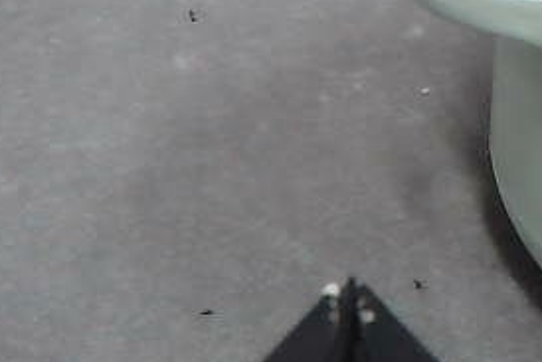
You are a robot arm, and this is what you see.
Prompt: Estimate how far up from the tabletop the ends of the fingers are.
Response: 4.7 in.

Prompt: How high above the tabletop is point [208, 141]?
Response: 0.0 in.

